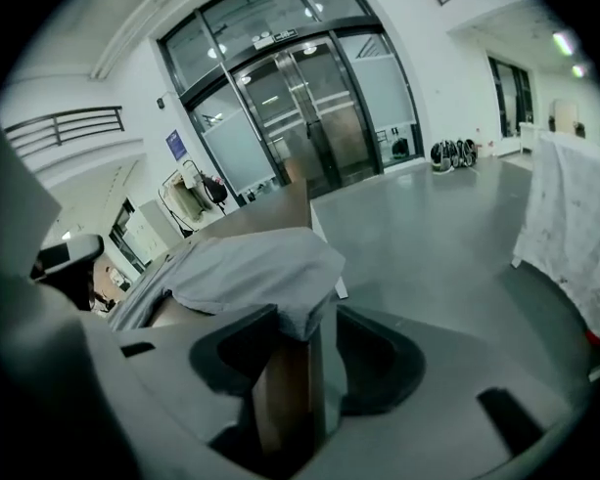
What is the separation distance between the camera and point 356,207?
168.8 cm

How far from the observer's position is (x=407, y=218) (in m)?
1.155

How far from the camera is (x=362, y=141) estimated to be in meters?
1.931

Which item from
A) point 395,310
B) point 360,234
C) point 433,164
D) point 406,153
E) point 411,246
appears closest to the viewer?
point 395,310

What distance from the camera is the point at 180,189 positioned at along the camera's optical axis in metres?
1.769

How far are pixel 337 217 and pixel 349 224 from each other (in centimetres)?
26.1

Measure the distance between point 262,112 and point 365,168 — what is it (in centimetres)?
185.9

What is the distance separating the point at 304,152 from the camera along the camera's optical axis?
6.918 feet

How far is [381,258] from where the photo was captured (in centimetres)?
96.0

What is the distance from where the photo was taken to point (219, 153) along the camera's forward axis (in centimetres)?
213.7

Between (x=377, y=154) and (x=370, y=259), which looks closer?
(x=370, y=259)

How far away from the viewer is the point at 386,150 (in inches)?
80.09

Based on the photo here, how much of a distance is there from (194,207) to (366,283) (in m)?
2.427

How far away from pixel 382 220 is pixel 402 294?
81.0 cm

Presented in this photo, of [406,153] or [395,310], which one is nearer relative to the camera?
[395,310]

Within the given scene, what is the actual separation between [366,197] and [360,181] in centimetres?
71.6

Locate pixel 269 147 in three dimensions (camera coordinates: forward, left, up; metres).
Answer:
(2.055, 0.483, 1.454)

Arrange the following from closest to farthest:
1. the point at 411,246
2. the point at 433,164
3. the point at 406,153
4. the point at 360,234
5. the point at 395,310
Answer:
1. the point at 395,310
2. the point at 411,246
3. the point at 360,234
4. the point at 433,164
5. the point at 406,153

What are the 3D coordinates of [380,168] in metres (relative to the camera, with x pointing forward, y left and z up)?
(2.103, -1.326, 1.178)

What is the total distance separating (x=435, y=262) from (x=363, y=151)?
6.718ft

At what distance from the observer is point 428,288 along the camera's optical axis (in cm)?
63.5

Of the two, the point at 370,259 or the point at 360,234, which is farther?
the point at 360,234

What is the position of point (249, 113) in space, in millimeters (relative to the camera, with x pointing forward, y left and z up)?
(1722, 773, 1873)
